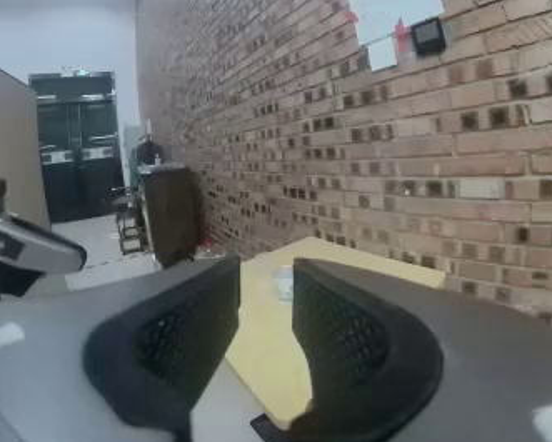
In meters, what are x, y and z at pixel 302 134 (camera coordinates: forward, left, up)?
(1.035, -0.119, 0.368)

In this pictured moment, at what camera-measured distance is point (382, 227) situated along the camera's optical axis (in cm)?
86.9

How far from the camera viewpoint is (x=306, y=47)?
0.85 m

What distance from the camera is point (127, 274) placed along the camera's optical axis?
2.42 metres

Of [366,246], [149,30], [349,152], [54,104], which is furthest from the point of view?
[54,104]

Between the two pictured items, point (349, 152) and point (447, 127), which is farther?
point (349, 152)

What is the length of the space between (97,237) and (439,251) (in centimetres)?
412.9

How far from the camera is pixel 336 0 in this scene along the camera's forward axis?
0.66 meters

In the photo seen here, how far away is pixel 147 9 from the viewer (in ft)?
9.69

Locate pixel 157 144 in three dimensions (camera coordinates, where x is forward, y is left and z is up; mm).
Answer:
(3602, 1888, 1128)

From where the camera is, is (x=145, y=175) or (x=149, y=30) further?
(x=149, y=30)

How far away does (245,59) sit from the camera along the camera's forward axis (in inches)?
46.79

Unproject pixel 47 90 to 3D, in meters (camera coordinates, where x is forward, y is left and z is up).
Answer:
(3.377, 4.535, 2.168)

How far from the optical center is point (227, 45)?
51.05 inches

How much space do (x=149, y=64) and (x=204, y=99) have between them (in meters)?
2.62

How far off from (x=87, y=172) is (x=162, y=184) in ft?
11.56

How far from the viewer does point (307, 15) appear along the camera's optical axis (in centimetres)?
77.3

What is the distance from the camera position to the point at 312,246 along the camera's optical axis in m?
1.09

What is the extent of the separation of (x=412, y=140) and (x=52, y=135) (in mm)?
5753

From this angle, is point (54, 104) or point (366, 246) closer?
point (366, 246)

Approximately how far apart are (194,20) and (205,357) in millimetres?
2360

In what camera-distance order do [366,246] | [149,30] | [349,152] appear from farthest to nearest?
[149,30] → [366,246] → [349,152]

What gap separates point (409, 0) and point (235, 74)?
1.08 m
